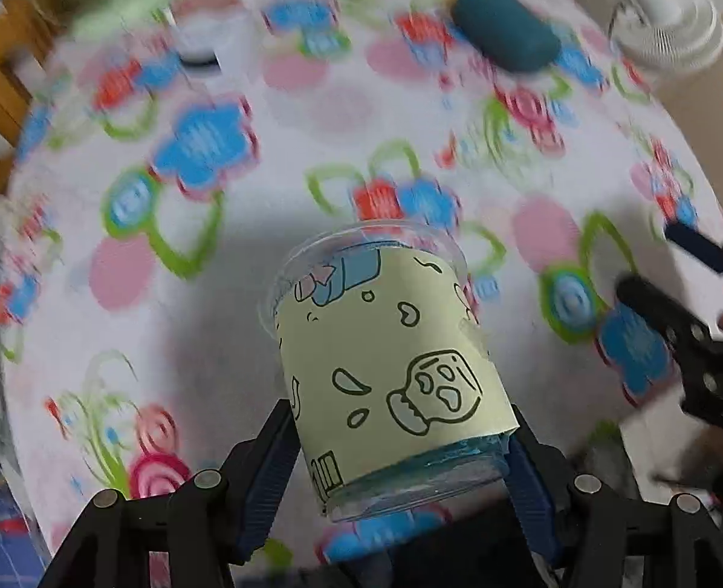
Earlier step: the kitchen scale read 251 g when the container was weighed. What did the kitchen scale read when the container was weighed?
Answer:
251 g
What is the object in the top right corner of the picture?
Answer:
It is a white, round object with ridges, partly cut off by the edge of the picture.
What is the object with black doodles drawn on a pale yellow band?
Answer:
It is a clear plastic cup or tub with a paper wrap around it.
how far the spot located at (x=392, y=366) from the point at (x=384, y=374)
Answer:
0.3 cm
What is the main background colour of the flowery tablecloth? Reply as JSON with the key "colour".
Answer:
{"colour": "white"}
